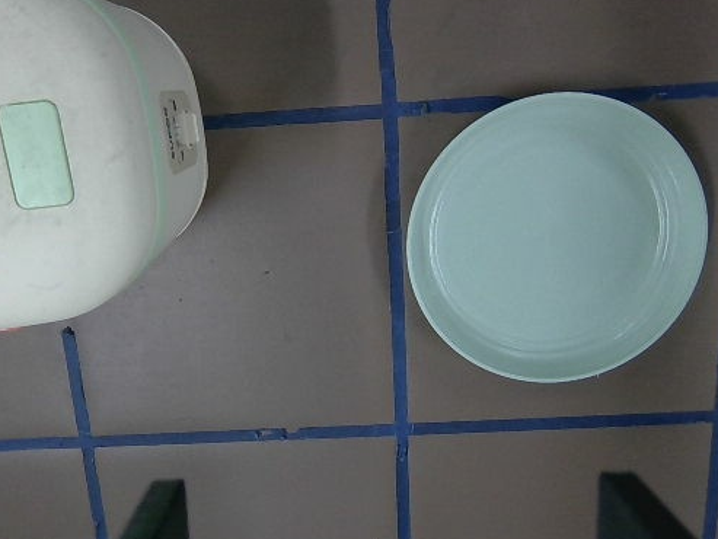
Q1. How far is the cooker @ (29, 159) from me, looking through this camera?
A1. Somewhere near 28.4 centimeters.

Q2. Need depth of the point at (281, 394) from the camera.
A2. 51.8 centimeters from the camera.

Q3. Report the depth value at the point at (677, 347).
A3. 50.3 centimeters, roughly.

